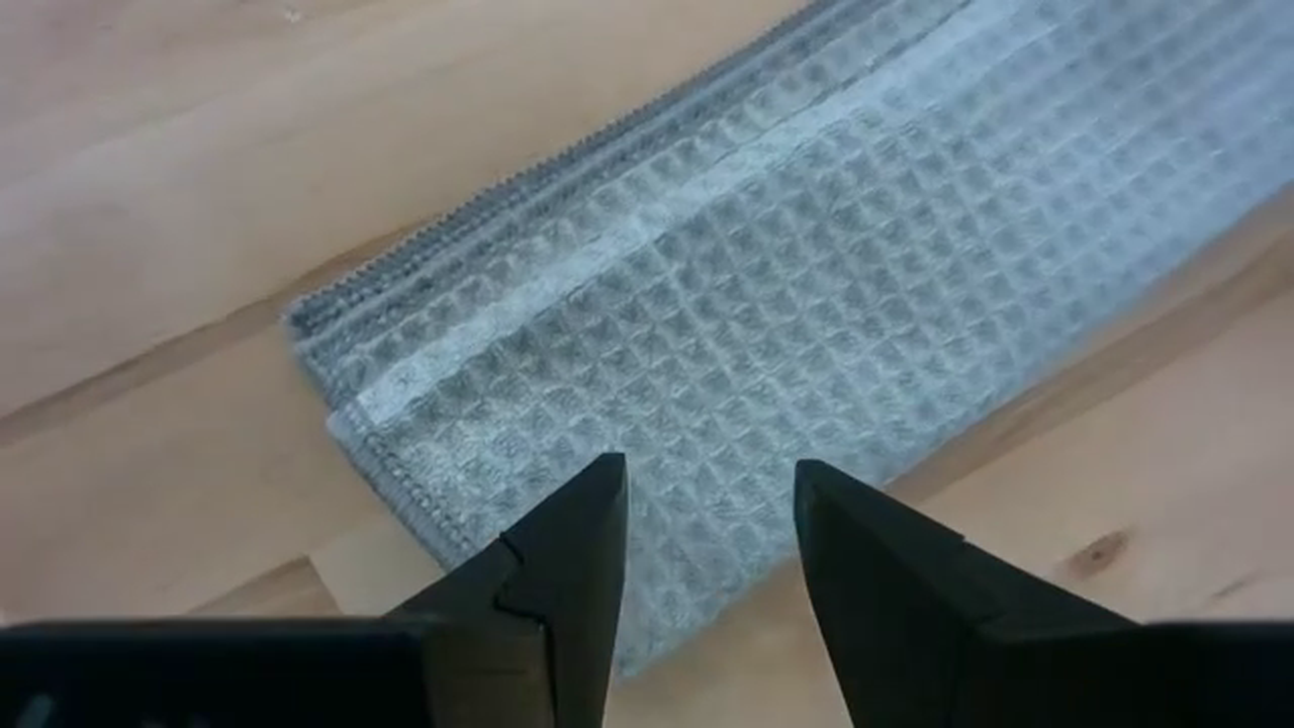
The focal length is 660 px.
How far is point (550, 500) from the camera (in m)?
0.09
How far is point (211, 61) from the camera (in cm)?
12.7
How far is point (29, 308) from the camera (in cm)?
12.5
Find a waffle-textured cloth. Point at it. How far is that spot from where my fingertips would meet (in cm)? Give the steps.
Where the fingertips would meet: at (713, 485), depth ≈ 11.0 cm
Waffle-textured cloth: at (761, 290), depth ≈ 14.1 cm
Ahead = object depth − fingertip depth = 14.1 − 11.0 = 3.1 cm
Right of the fingertips ≈ 1.3 cm
Down from the fingertips ≈ -3.6 cm
Straight-line distance = √(ahead² + right² + down²) = √(3.1² + 1.3² + (-3.6)²) = 4.9 cm
